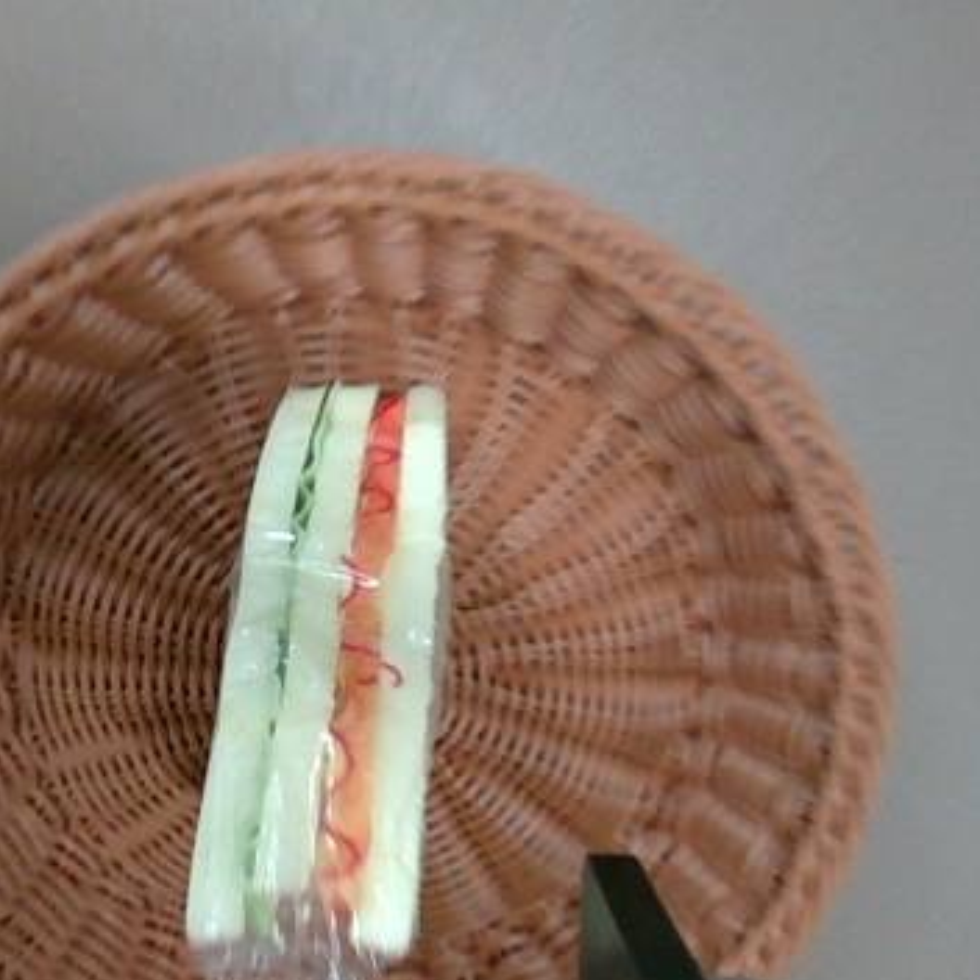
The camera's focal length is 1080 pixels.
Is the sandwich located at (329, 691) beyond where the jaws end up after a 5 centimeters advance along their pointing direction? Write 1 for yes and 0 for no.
1
